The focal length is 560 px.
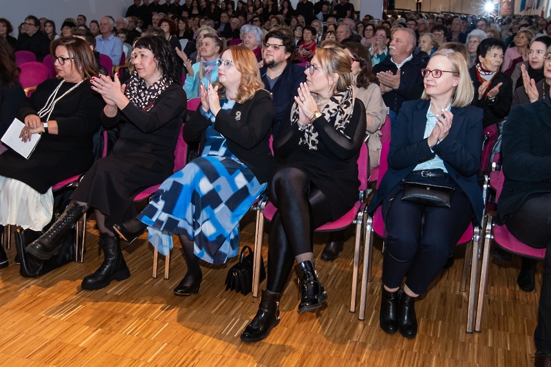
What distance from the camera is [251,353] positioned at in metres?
2.56

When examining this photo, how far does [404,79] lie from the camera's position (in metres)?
4.29

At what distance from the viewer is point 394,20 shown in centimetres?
1421

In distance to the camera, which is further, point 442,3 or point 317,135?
point 442,3

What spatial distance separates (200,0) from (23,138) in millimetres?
11839

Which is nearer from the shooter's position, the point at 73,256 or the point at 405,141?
the point at 405,141

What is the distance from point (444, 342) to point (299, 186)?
101cm

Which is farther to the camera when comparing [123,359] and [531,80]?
[531,80]

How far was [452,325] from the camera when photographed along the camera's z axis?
9.21ft

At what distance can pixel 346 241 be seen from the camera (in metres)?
3.83

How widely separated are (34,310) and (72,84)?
1399 millimetres

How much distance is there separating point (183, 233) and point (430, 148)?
133 centimetres

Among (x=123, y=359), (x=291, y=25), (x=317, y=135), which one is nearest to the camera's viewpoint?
(x=123, y=359)

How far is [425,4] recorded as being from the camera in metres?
13.9

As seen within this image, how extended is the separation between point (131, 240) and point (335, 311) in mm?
1162

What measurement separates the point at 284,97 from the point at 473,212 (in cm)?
160

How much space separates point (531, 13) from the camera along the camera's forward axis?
42.9ft

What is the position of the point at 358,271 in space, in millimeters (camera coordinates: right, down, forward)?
(482, 509, 3257)

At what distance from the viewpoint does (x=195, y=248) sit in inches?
119

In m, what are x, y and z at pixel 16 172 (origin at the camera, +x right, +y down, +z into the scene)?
(-1.47, -0.06, 3.18)

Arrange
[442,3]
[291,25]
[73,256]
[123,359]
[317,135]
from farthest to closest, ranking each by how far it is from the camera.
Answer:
[442,3] > [291,25] > [73,256] > [317,135] > [123,359]

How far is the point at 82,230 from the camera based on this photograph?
136 inches

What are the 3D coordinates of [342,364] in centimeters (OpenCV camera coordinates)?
(29, 80, 247)
